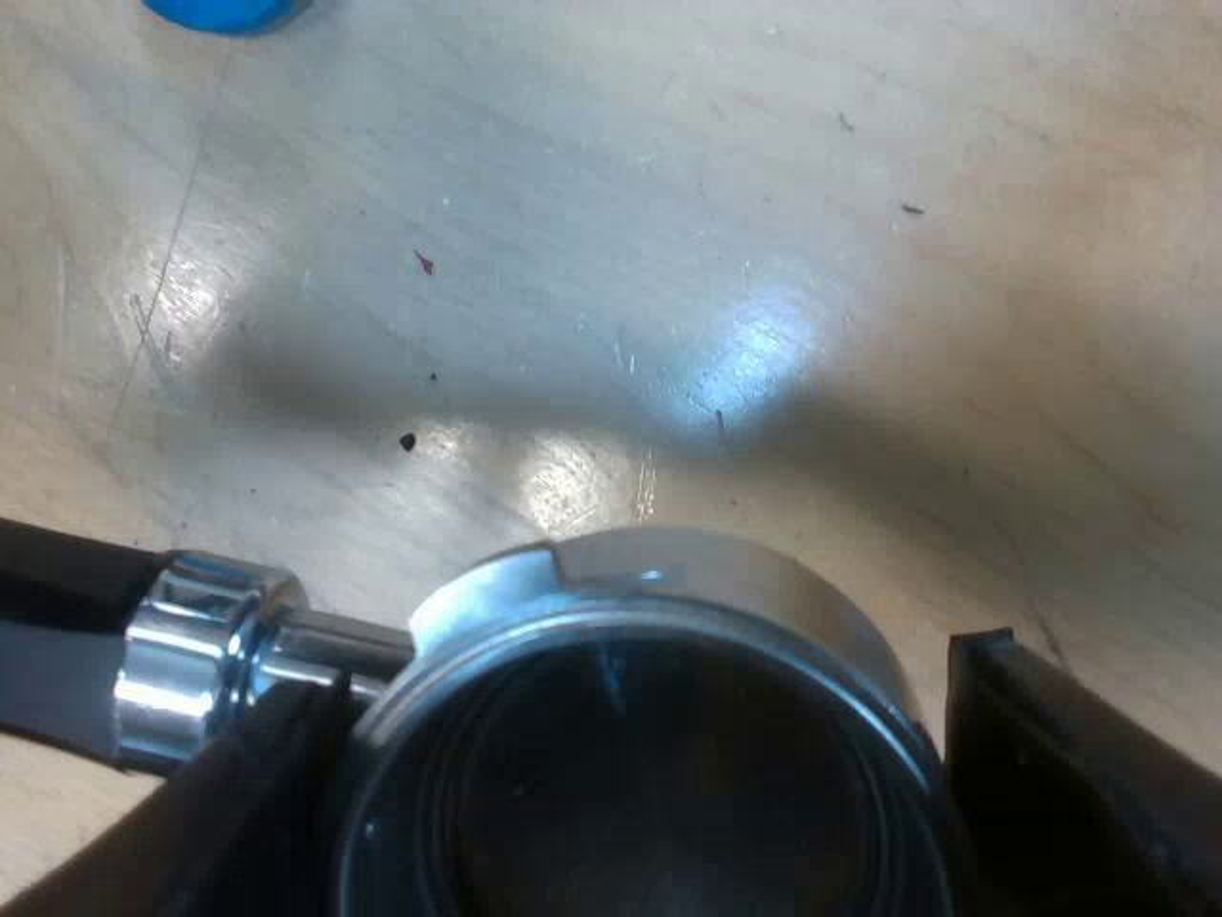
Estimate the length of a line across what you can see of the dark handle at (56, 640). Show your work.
Actual span ≈ 2.3 cm
Opposite edges: (32, 735), (83, 539)
Apparent span = √((83 − 32)² + (735 − 539)²) = 203 px
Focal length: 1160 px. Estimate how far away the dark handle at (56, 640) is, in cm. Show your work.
Depth = focal length × actual span / apparent span = 1160 × 2.3 / 203 = 13.1 cm
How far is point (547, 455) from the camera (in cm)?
24.9
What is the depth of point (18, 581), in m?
0.134
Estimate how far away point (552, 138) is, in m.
0.238
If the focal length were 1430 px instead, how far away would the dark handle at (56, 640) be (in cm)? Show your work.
Depth = focal length × actual span / apparent span = 1430 × 2.3 / 203 = 16.2 cm
